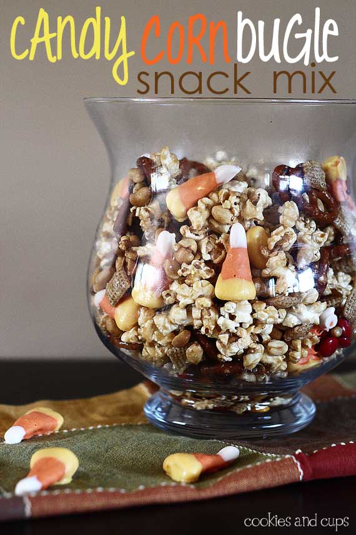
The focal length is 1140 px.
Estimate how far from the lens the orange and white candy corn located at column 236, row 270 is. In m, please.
0.554
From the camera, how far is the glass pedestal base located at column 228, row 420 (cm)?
60.8
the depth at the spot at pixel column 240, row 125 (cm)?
57.3
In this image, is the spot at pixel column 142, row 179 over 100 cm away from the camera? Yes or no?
No
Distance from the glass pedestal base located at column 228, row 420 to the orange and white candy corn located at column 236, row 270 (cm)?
9.6
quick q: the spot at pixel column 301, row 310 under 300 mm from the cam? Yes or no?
No
